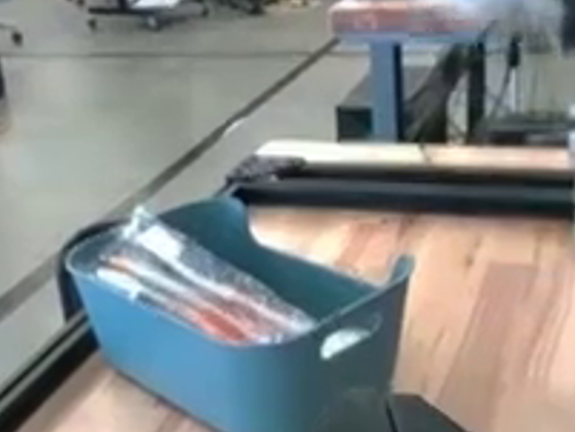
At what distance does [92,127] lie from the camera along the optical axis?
14.334 feet

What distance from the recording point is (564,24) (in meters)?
0.29

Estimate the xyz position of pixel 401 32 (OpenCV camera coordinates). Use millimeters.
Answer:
(222, -351, 1825)

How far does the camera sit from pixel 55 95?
16.176 feet

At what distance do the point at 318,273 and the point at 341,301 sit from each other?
0.093ft

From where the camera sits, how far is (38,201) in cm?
351.6

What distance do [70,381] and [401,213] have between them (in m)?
0.35

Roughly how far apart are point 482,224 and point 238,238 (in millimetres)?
238

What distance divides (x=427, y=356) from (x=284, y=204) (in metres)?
0.30

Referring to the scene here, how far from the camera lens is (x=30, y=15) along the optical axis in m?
6.24

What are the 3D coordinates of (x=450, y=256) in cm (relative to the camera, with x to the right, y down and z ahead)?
(12.9, 3.3, 73.4)

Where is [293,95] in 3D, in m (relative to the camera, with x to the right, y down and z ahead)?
(0.028, -0.561, 4.465)

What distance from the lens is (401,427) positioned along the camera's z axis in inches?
3.61

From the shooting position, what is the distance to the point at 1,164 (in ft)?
13.00

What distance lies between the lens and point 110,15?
20.328ft

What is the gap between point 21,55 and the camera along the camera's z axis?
558.7 centimetres
